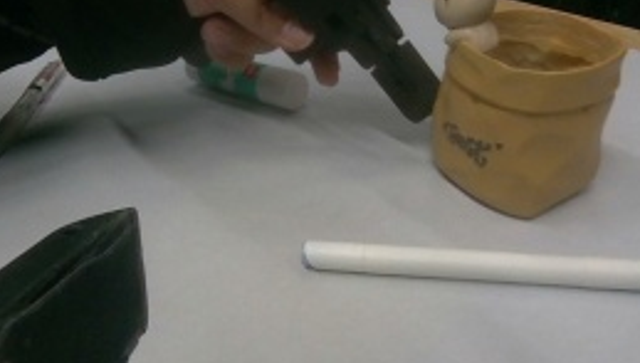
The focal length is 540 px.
What's the z-distance of the white stick near (480, 265) from the camera (centimeters)?
Answer:
21.7
What is the range offset of the surface at (280, 77) behind the surface at (574, 151) (centimeters)?
Answer:
12.0
Estimate the real-world distance between the surface at (307, 176) and the white stick near (480, 265). Measure in centimeters.
Answer:
11.6
Give the depth of the surface at (203, 159) relative to the camera. Measure in centimeters.
Answer:
32.2
